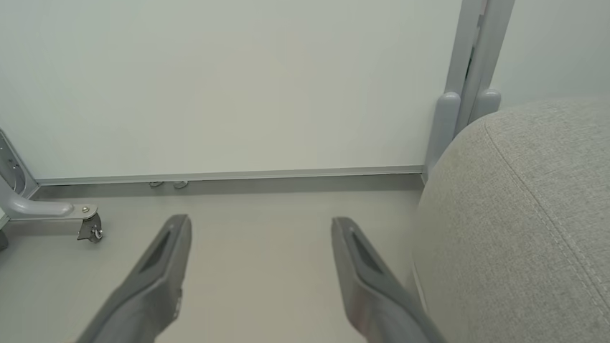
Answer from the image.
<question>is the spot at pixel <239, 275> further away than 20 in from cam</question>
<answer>yes</answer>
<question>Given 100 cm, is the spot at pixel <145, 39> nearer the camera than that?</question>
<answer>yes</answer>
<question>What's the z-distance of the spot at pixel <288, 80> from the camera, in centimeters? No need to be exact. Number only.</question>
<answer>67</answer>
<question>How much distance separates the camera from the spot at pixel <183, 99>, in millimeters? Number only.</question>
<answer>684</answer>
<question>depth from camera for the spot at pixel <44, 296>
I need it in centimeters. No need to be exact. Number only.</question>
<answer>61</answer>
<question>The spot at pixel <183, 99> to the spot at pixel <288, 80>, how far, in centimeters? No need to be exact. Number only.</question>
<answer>21</answer>
